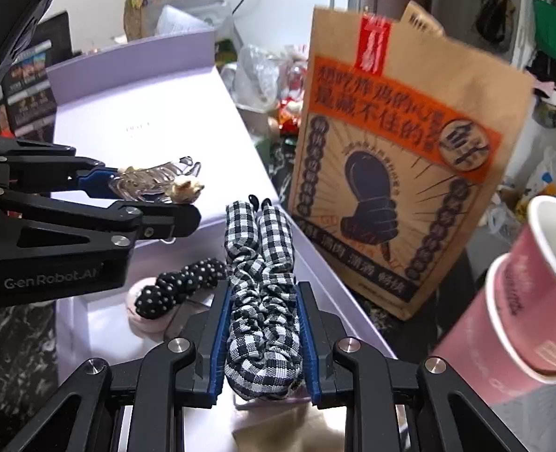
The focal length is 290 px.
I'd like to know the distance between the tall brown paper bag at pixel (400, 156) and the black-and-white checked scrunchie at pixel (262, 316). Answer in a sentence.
From the tall brown paper bag at pixel (400, 156) to the black-and-white checked scrunchie at pixel (262, 316) it is 14.3 centimeters.

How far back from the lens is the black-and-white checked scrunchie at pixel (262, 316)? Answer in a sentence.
The estimated depth of the black-and-white checked scrunchie at pixel (262, 316) from the camera is 10.3 centimeters.

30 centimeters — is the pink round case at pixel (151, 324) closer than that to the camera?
Yes.

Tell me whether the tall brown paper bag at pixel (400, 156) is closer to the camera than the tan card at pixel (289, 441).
No.

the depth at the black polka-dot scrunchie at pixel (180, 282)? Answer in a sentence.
The distance from the camera to the black polka-dot scrunchie at pixel (180, 282) comes out to 22.2 centimeters.

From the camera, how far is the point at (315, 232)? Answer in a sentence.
The point at (315, 232) lies at roughly 27.1 centimeters from the camera.

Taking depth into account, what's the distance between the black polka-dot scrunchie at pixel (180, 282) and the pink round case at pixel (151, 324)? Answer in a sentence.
A string stretched from the black polka-dot scrunchie at pixel (180, 282) to the pink round case at pixel (151, 324) would measure 4.6 centimeters.

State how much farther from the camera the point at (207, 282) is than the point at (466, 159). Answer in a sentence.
The point at (207, 282) is farther from the camera than the point at (466, 159) by 9.8 centimeters.

